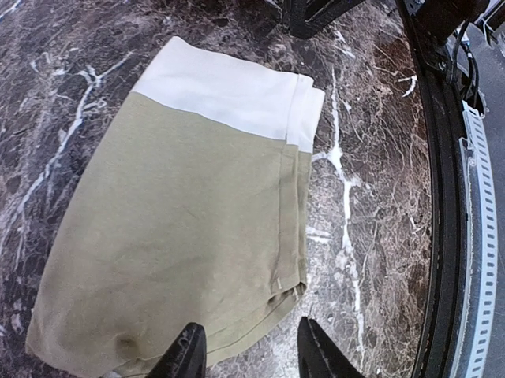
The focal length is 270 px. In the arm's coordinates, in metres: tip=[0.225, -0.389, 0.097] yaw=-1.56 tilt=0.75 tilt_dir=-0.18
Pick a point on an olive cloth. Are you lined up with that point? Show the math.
Olive cloth: pixel (181, 231)
Going straight down, the gripper lands at: (231, 308)
Gap right in the image ≈ -0.033 m
Gap up in the image ≈ 0.051 m
Image right, in the arm's axes = (cos(yaw), sin(yaw)) = (cos(-1.56), sin(-1.56)) = (0.011, -1.000)
Image up, in the arm's axes = (-sin(yaw), cos(yaw)) = (1.000, 0.011)
Move = gap right × image right + gap up × image up = -0.033 × (0.011, -1.000) + 0.051 × (1.000, 0.011) = (0.051, 0.034) m
Goal = tip + move = (0.225, -0.389) + (0.051, 0.034) = (0.276, -0.355) m
Distance to move = √(0.051² + 0.034²) = 0.061 m
Lined up (within 0.02 m)? 0.061 ≥ 0.02, so no
